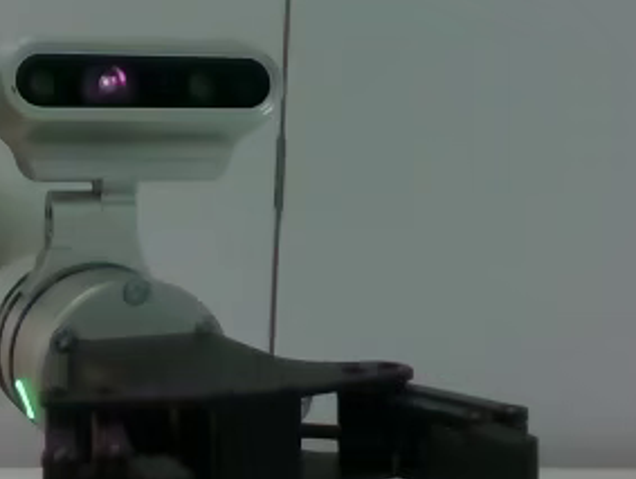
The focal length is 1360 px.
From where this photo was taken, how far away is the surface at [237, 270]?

32.4 in

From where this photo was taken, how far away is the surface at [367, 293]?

33.0 in

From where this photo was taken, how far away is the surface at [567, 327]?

33.9 in

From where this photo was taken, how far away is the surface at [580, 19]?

32.5 in

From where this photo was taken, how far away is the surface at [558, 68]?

32.6 in

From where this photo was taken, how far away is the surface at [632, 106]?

33.1 in

